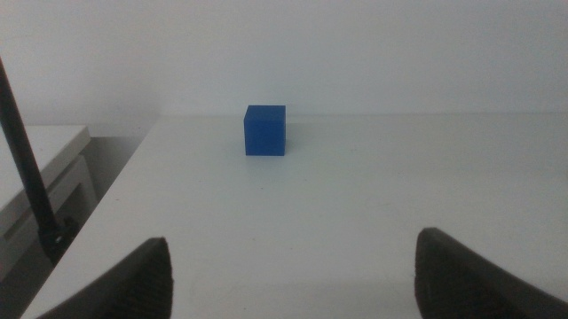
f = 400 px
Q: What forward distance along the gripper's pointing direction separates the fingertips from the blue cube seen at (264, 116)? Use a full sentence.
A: The forward distance from the fingertips along the gripper's axis to the blue cube seen at (264, 116) is 40.0 centimeters.
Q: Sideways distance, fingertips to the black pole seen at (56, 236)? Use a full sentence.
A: I need to move sideways to line up with the black pole seen at (56, 236), and the move is 26.3 centimeters to the left.
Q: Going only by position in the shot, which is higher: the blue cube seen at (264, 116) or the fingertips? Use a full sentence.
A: In the shot, the blue cube seen at (264, 116) appears higher than the fingertips.
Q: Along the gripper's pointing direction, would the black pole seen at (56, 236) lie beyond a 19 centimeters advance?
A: yes
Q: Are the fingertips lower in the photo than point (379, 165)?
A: Yes.
